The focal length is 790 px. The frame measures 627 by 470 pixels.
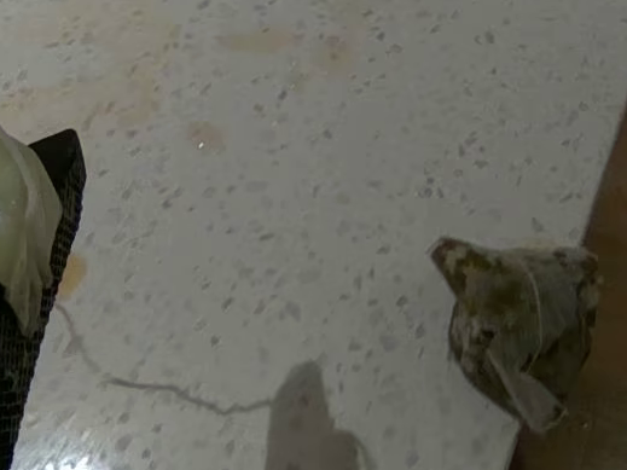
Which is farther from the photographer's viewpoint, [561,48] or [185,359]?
[561,48]

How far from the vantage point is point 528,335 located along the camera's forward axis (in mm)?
161

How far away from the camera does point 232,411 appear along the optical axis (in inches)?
7.23

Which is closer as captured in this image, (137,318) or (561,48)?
(137,318)

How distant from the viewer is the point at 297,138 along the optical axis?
216 mm

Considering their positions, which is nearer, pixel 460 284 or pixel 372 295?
pixel 460 284

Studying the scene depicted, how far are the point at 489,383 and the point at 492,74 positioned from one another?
92 mm

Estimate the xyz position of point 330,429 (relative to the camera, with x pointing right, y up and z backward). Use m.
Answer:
(0.004, -0.044, -0.181)

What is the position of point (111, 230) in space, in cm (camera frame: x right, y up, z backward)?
(-5.3, 0.1, -20.6)

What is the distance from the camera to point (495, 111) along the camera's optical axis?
8.55 inches

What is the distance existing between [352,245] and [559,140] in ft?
0.210

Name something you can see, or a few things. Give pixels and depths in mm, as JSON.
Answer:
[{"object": "wet brown tea bag", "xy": [518, 332], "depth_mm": 161}]

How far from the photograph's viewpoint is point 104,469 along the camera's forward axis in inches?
7.04

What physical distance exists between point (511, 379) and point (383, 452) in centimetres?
3.5

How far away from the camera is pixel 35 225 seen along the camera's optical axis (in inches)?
3.83

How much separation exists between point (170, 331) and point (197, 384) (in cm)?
1.5

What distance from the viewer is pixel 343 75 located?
0.739ft

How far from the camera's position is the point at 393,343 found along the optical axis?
0.621ft
